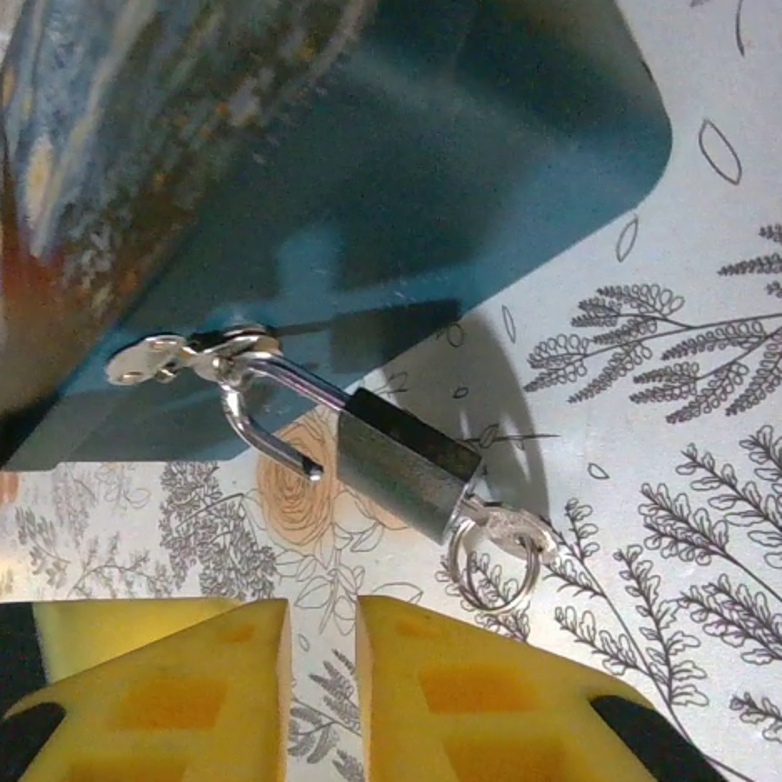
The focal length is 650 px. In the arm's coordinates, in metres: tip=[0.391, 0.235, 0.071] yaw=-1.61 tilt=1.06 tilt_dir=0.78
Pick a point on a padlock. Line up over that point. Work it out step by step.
Padlock: at (407, 462)
Spot straight below the gripper: (550, 593)
Gap right in the picture ~ -0.012 m
Gap up in the picture ~ 0.026 m
Picture right, in the arm's axes = (cos(yaw), sin(yaw)) = (cos(-1.61), sin(-1.61)) = (-0.039, -0.999)
Picture up, in the arm's axes = (-sin(yaw), cos(yaw)) = (0.999, -0.039)
Move = gap right * picture right + gap up * picture up = -0.012 * (-0.039, -0.999) + 0.026 * (0.999, -0.039) = (0.026, 0.011) m
Target = tip + move = (0.391, 0.235) + (0.026, 0.011) = (0.417, 0.246) m
Length of the move = sqrt(0.026**2 + 0.011**2) = 0.028 m
Lined up before moving (within 0.02 m)? 0.028 >= 0.02, so no
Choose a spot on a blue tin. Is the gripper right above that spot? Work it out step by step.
Blue tin: at (444, 132)
Spot straight below the gripper: (550, 593)
Gap right in the picture ~ 0.026 m (measured in the arm's xy plane; from this camera angle, the point appears left of the landing spot)
Gap up in the picture ~ 0.065 m
Picture right, in the arm's axes = (cos(yaw), sin(yaw)) = (cos(-1.61), sin(-1.61)) = (-0.039, -0.999)
Picture up, in the arm's axes = (-sin(yaw), cos(yaw)) = (0.999, -0.039)
Move = gap right * picture right + gap up * picture up = 0.026 * (-0.039, -0.999) + 0.065 * (0.999, -0.039) = (0.064, -0.029) m
Target = tip + move = (0.391, 0.235) + (0.064, -0.029) = (0.455, 0.206) m
Length of the move = sqrt(0.064**2 + (-0.029)**2) = 0.070 m
Lined up (within 0.02 m)? 0.070 >= 0.02, so no
